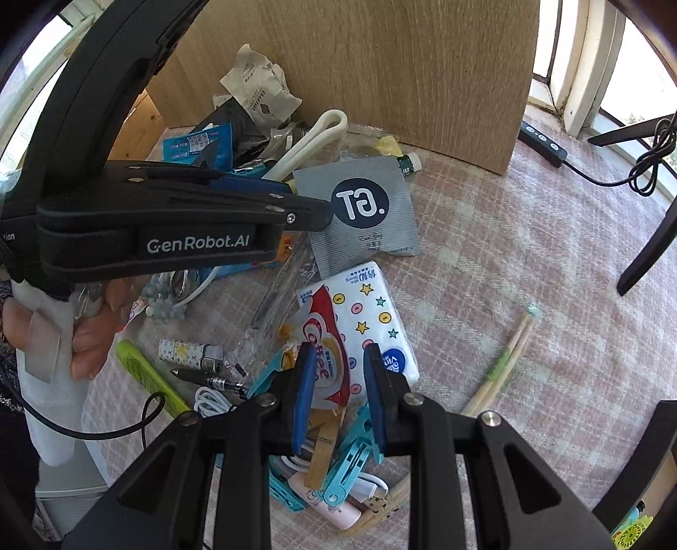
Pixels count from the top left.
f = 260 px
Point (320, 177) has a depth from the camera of 16.2 centimeters.
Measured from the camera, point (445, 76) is 12.4 centimeters away.
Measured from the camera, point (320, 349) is 13.4 centimeters away.
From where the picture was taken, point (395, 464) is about 13.6 centimeters away.
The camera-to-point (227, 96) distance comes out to 22.7 centimeters.
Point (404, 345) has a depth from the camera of 13.5 centimeters.
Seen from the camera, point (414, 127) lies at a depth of 17.7 centimeters.
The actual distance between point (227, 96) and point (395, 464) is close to 38.6 centimeters.
